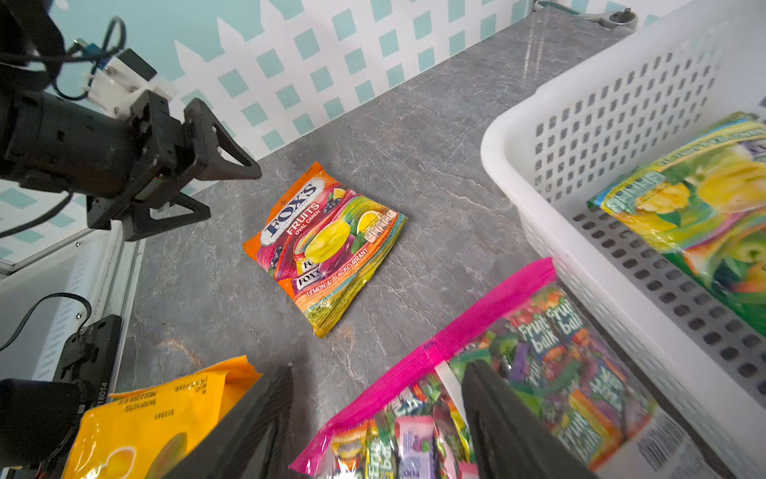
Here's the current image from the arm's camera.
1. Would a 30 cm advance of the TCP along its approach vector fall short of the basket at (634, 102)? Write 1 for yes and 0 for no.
0
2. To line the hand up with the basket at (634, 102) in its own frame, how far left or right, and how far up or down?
right 20.1 cm; up 7.9 cm
